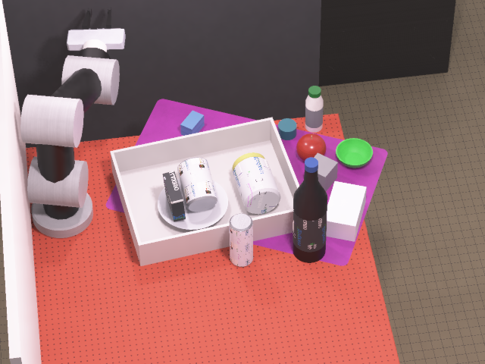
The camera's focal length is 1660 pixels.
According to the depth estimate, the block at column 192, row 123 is 4.05 meters from the camera.
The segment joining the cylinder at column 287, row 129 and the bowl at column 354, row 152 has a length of 0.17 meters.
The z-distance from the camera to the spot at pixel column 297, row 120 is 4.10 meters.
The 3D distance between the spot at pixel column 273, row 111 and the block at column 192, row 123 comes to 0.54 meters.
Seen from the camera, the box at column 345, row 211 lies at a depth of 3.83 meters.
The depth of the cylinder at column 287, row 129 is 4.04 meters.
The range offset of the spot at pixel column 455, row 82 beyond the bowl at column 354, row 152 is 1.32 meters.
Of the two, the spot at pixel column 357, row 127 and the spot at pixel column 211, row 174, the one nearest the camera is the spot at pixel column 211, row 174.
